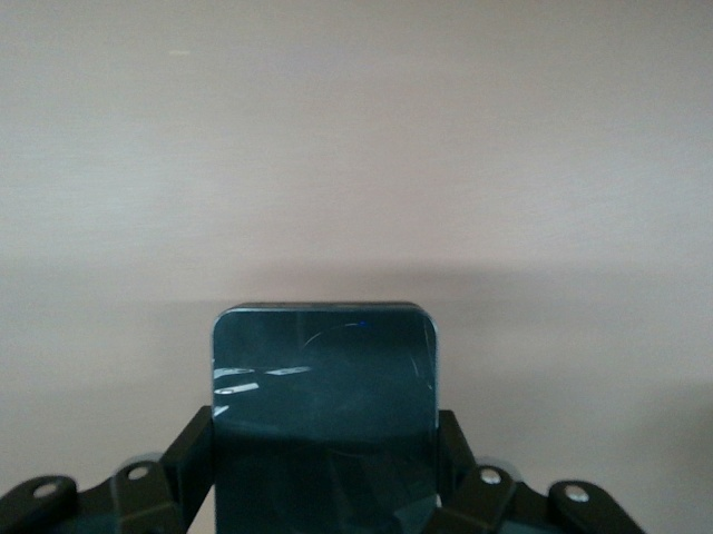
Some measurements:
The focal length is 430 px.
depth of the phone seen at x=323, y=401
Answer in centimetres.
14.3
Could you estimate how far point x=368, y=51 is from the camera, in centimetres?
20.2
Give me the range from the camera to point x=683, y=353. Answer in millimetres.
226
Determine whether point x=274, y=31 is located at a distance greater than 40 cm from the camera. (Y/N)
N
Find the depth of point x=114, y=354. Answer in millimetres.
201
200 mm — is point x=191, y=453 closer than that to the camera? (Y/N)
Y
